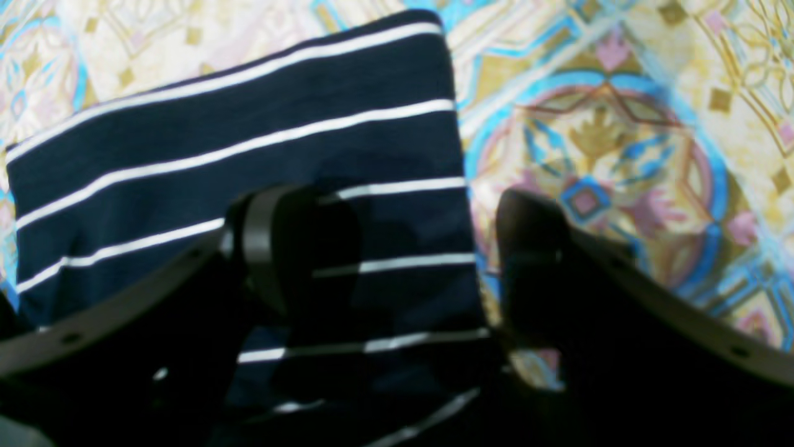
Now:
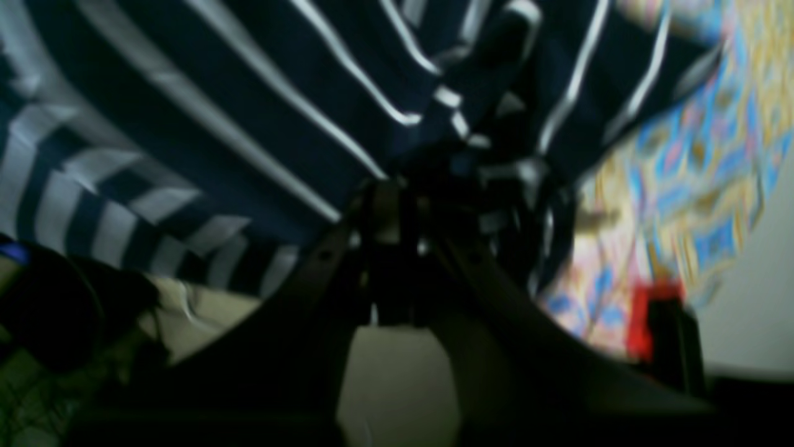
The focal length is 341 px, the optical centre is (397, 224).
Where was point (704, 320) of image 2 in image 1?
out of view
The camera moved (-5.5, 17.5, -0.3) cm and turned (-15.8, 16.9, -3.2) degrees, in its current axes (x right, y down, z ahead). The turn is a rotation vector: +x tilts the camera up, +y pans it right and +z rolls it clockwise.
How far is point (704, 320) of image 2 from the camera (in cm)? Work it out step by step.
Match in image 1: out of view, so can't triangulate
Depth by eye ≈ 24.3 cm
